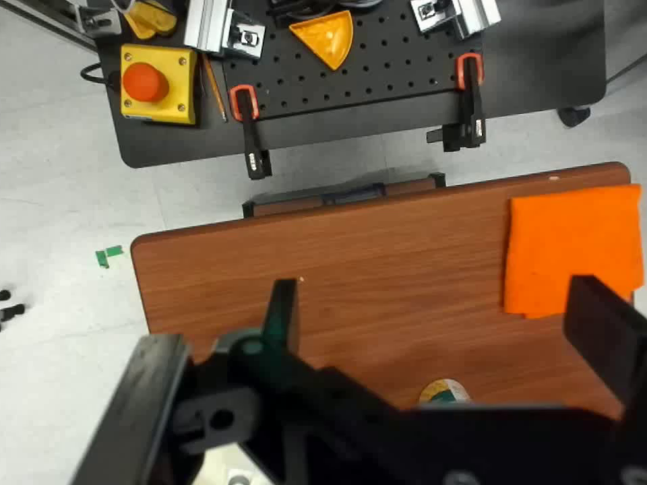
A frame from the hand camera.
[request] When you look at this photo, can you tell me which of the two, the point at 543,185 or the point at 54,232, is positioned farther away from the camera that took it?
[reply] the point at 54,232
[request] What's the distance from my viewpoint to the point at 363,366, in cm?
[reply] 60.9 cm
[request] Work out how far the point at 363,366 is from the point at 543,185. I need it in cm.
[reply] 29.9 cm
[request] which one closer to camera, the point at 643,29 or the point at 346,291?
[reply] the point at 346,291
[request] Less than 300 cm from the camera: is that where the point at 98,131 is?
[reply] yes
